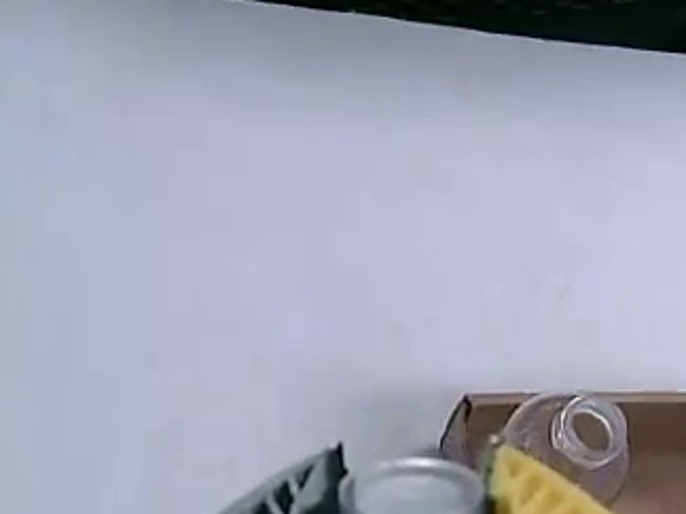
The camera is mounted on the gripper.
* **viewer distance to the surface at (384,62):** 468mm
* **closest between the surface at (212,443) and the surface at (617,257):** the surface at (212,443)
* **closest between the surface at (536,430) and the surface at (142,407):** the surface at (536,430)
